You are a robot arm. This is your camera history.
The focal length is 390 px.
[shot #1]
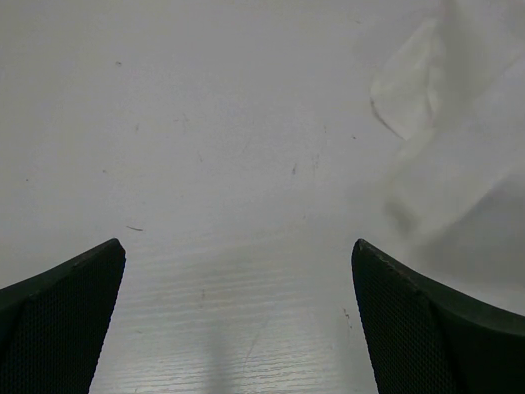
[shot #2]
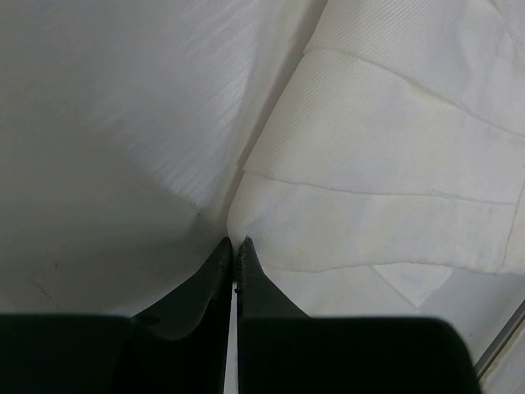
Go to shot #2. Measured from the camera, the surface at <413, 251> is twenty-two centimetres away.
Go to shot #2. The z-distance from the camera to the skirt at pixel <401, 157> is nineteen centimetres.
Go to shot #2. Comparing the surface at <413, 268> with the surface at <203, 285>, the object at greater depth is the surface at <413, 268>.
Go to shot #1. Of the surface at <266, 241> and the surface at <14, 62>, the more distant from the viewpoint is the surface at <14, 62>.
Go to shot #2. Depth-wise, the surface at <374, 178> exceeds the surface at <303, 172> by three centimetres.
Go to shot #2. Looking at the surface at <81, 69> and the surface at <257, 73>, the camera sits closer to the surface at <81, 69>.
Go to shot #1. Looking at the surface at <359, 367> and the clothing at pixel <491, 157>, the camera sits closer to the surface at <359, 367>.
